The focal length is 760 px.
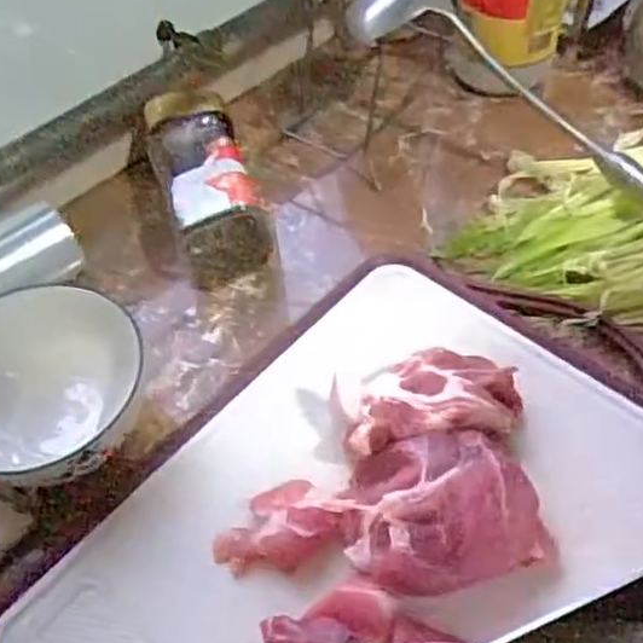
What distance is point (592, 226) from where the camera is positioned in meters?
0.548

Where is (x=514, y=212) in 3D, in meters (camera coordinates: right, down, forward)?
(0.146, -0.083, 0.574)

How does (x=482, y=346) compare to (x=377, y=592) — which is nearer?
(x=377, y=592)

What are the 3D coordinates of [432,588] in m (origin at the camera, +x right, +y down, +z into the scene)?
(0.054, 0.131, 0.366)

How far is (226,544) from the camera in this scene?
41.3 centimetres

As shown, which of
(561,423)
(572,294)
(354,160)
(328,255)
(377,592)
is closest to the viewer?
(377,592)

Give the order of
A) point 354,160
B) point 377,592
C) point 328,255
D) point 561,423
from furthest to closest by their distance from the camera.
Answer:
1. point 354,160
2. point 328,255
3. point 561,423
4. point 377,592

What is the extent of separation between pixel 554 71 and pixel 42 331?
493mm

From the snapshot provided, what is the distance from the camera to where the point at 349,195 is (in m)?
0.605

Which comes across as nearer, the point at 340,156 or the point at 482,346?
the point at 482,346

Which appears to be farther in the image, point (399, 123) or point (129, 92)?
point (399, 123)

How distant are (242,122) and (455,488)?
1.331 ft

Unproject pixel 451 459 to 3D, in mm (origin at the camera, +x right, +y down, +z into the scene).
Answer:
(70, 74, 403)

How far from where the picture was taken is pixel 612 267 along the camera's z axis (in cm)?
51.7

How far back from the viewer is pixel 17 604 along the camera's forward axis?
402mm

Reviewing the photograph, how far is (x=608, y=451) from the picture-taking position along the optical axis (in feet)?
1.451

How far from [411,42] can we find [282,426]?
1.352ft

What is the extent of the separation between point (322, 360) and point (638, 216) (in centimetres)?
25.9

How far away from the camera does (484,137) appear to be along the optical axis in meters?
0.644

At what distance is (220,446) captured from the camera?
0.452 metres

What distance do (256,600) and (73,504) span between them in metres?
0.128

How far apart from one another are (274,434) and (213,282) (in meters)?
0.140

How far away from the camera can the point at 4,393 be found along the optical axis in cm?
45.4
